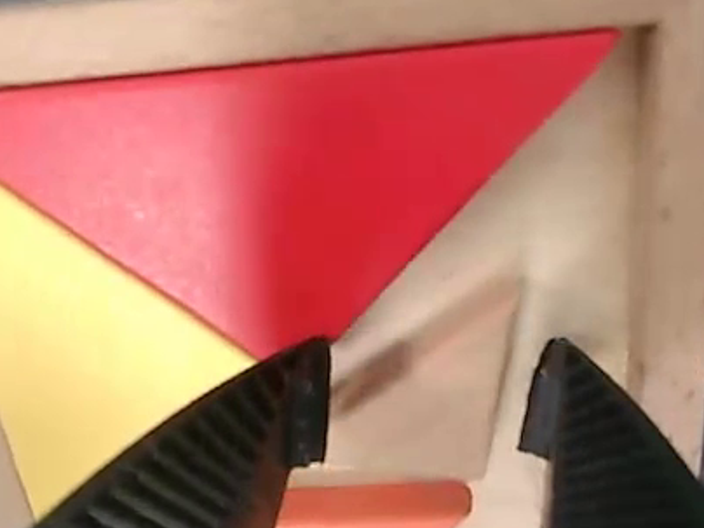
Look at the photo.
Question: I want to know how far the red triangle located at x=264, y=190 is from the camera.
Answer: Around 10.9 centimetres.

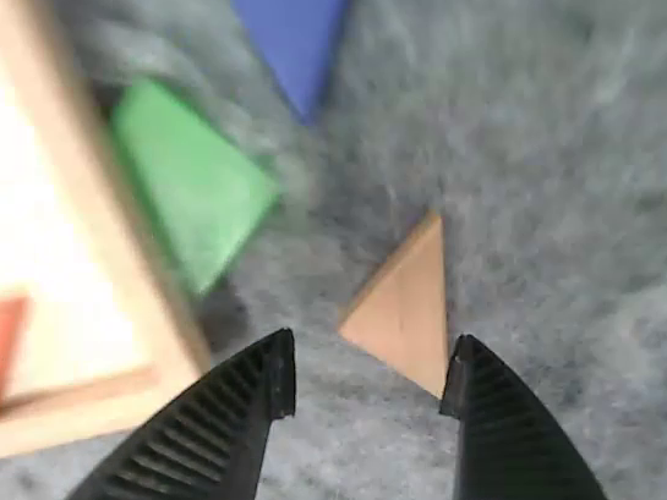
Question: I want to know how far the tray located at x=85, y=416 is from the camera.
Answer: Around 13.4 centimetres.

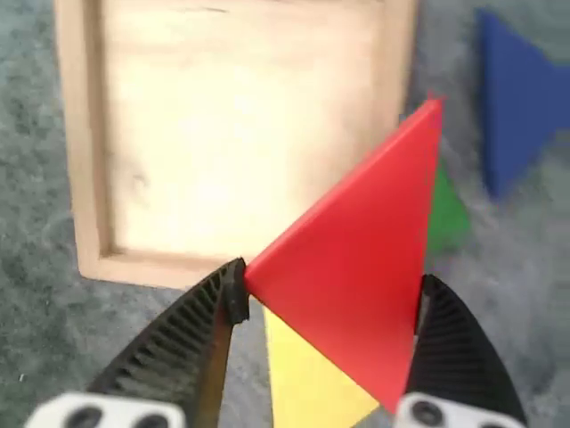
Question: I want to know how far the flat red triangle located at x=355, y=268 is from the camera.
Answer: Around 11.7 centimetres.

